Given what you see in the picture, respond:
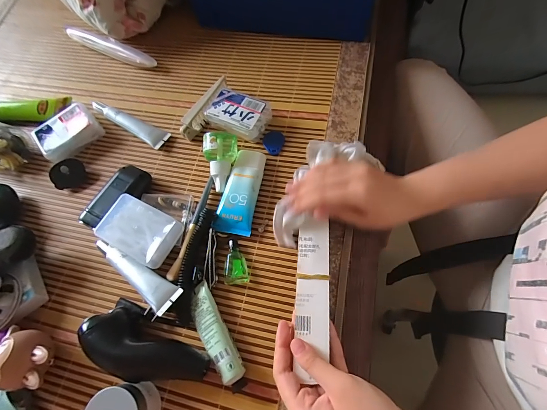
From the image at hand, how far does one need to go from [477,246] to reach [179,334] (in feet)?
1.321

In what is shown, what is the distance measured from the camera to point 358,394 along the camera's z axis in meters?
0.226

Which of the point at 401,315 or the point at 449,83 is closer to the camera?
the point at 449,83

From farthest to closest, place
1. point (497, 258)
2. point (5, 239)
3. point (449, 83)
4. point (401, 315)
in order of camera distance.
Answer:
1. point (401, 315)
2. point (449, 83)
3. point (497, 258)
4. point (5, 239)

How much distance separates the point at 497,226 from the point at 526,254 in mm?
178

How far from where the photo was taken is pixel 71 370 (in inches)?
12.25

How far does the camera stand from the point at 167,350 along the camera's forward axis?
0.275m

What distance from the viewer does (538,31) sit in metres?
0.837

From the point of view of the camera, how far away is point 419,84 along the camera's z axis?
451 mm

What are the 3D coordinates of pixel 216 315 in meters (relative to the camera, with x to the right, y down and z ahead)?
(-0.060, 0.116, 0.299)

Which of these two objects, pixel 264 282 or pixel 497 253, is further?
pixel 497 253

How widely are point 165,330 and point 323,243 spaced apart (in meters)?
0.200

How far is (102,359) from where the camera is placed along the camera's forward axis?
10.40 inches

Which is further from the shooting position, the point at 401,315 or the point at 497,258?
the point at 401,315

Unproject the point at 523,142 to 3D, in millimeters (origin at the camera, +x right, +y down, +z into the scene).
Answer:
(283, -71, 320)

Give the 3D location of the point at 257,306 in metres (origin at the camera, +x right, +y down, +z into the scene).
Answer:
(-0.018, 0.114, 0.317)

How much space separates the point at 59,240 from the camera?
374 mm

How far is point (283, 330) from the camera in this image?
27.8cm

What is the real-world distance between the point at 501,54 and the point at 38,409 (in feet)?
4.099

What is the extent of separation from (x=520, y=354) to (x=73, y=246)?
1.619 ft

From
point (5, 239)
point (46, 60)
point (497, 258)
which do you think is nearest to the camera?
point (5, 239)

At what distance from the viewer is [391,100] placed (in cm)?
44.5

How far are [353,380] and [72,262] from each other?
353mm
